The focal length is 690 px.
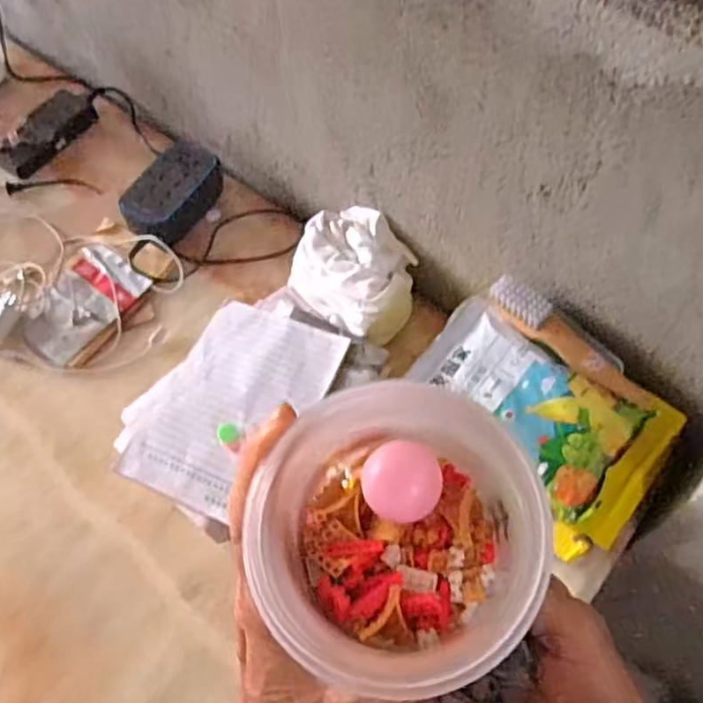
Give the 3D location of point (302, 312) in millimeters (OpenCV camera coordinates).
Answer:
(-64, -50, 890)

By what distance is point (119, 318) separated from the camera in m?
0.939

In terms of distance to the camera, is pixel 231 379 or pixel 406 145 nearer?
pixel 406 145

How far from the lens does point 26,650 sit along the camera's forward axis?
0.746 meters

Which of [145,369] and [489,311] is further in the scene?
[145,369]

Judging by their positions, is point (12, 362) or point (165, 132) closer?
point (12, 362)

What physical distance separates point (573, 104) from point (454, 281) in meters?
0.345

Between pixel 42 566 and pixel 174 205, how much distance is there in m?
0.496

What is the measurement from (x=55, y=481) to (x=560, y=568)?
59.6 cm

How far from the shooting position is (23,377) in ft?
2.963

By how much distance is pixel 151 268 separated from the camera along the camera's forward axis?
0.970 m

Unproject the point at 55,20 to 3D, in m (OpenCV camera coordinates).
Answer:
(-0.488, -0.545, 1.133)

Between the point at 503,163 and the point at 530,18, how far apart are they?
164 mm

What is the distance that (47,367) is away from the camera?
90.6 cm

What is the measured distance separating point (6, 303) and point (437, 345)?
1.927ft

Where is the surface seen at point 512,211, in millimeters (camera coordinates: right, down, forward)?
(170, -148, 722)

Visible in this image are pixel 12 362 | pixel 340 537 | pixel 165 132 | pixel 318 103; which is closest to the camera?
pixel 340 537

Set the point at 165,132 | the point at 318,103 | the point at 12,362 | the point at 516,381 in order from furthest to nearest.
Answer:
the point at 165,132 → the point at 12,362 → the point at 318,103 → the point at 516,381

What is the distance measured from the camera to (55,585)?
2.532 feet

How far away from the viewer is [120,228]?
1.012m

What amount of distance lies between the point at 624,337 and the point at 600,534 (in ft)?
0.682

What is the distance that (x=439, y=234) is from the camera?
2.758 feet

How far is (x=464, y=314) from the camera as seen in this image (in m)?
0.768
